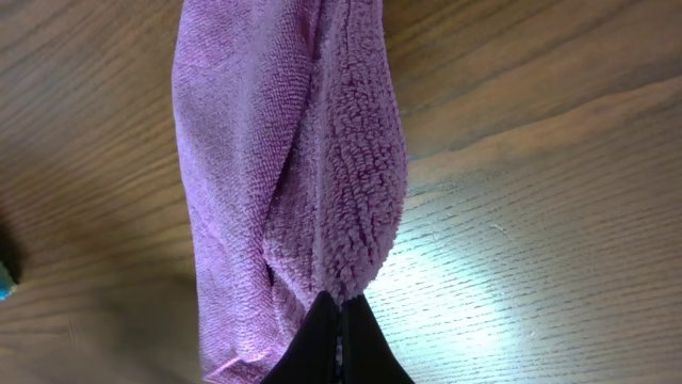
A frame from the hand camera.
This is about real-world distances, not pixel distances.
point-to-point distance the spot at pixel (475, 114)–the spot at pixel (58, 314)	38.9 cm
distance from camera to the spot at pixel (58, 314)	31.6 cm
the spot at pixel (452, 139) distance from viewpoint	18.4 cm
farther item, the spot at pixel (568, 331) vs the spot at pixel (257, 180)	the spot at pixel (568, 331)
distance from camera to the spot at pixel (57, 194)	26.7 cm
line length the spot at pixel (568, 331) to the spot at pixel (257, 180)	20.0 cm
